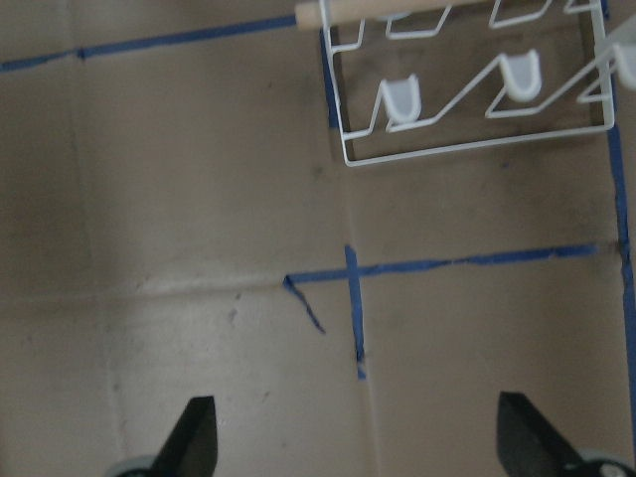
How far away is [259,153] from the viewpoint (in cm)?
43.2

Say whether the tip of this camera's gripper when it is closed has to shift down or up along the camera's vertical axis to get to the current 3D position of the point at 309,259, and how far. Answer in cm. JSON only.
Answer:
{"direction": "up", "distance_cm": 3.8}

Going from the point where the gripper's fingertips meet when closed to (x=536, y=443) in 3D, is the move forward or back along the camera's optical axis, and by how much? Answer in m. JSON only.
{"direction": "back", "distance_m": 0.041}

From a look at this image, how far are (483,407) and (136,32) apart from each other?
47.8 cm

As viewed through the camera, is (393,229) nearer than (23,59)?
Yes

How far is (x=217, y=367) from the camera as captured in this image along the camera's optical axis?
0.445m

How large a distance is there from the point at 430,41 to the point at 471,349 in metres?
0.280

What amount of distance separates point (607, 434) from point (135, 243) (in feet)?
1.544

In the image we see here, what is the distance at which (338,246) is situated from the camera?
429 mm

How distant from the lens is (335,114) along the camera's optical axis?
0.423 meters

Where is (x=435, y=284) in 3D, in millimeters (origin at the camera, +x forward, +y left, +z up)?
(421, -105, -42)

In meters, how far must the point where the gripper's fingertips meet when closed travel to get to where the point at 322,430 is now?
0.305

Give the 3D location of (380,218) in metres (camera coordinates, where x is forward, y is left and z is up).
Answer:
(0.424, -0.055, 0.019)

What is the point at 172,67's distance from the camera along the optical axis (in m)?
0.436

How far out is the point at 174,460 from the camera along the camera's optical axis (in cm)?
11.0

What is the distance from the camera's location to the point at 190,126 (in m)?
0.437

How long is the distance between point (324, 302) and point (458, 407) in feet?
0.513

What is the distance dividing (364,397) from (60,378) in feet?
0.995

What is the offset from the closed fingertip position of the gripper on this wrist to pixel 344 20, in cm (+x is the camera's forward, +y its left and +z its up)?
(8.5, -0.1, 17.4)

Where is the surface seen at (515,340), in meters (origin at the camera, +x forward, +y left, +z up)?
(0.417, -0.176, -0.092)

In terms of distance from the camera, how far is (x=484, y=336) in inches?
16.51

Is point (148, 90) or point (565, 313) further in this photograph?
point (148, 90)

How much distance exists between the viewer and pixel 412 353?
426 millimetres

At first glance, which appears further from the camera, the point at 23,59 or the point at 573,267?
the point at 23,59
